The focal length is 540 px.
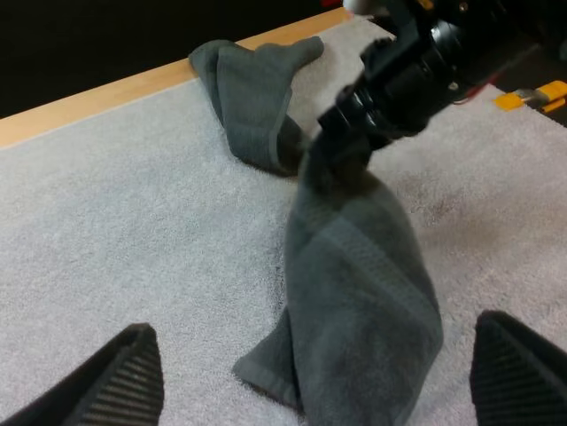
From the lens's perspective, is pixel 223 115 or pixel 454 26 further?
pixel 223 115

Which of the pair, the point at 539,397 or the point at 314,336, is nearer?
the point at 539,397

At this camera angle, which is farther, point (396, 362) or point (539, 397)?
point (396, 362)

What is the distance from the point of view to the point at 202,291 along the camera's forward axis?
477 millimetres

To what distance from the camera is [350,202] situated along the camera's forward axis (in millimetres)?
460

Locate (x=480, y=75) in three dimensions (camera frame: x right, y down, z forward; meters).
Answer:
(0.117, -0.092, 0.342)

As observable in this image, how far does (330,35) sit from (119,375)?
0.780 meters

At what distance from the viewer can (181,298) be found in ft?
1.544

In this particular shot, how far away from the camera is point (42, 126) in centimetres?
61.9

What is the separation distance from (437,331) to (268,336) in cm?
13.5

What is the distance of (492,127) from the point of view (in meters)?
0.669

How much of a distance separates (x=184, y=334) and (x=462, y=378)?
0.227 m

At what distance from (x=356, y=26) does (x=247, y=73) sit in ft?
0.819

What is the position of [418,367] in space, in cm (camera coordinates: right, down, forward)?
(9.3, 10.8, 40.5)

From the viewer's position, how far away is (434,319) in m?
0.432

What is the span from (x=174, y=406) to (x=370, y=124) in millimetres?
252

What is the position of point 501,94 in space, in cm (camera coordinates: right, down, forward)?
(27.4, -16.9, 71.9)

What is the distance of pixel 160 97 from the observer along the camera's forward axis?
0.670 metres

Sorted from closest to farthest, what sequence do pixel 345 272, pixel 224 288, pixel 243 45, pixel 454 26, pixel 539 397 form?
1. pixel 539 397
2. pixel 454 26
3. pixel 345 272
4. pixel 224 288
5. pixel 243 45

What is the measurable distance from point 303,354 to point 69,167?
334mm

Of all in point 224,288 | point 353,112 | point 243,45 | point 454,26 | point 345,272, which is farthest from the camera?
point 243,45

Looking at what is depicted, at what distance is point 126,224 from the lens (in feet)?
1.722

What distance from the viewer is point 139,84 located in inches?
27.01
